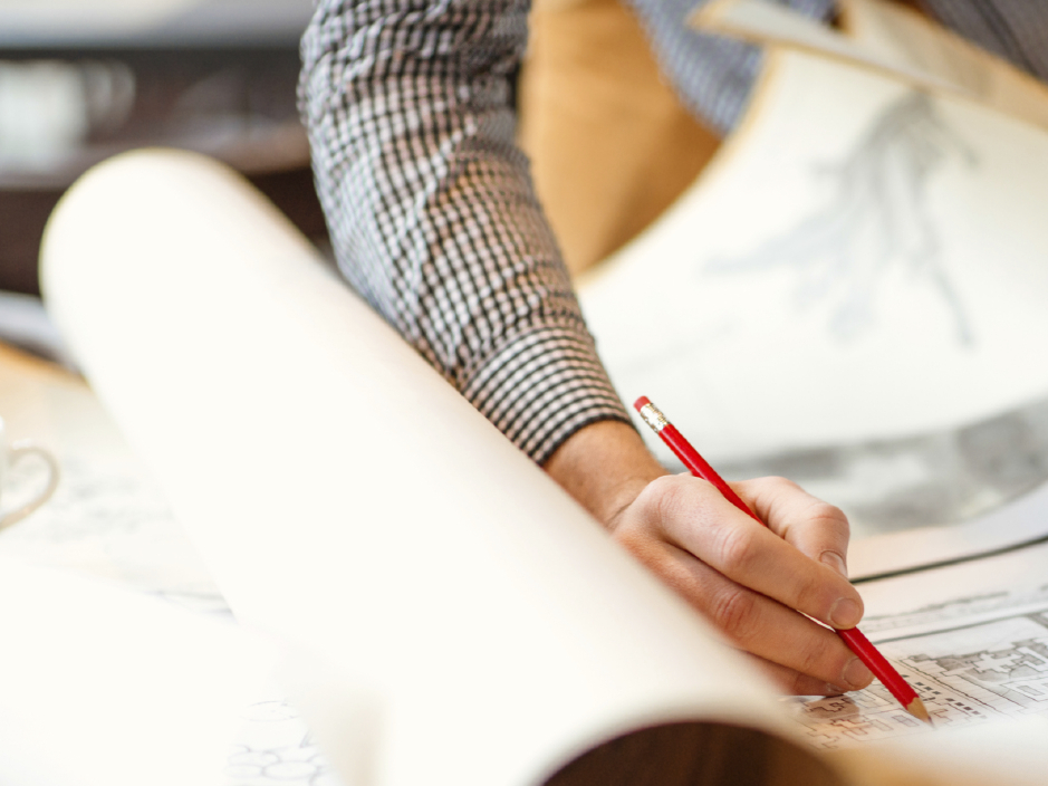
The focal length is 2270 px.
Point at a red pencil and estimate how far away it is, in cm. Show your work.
Location: (737, 501)
Edge pixels: (638, 399), (931, 721)
Size in pixels = sqrt((931 - 638)^2 + (721 - 399)^2) = 435 px
Real size ≈ 18.2 cm
Depth = focal length * real size / size in pixels = 2270 * 18.2 / 435 = 95.0 cm
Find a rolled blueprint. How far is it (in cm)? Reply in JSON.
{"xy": [481, 660], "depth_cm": 72.8}
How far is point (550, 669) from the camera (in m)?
0.711
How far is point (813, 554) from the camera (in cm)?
95.0
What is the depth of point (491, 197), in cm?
112.4
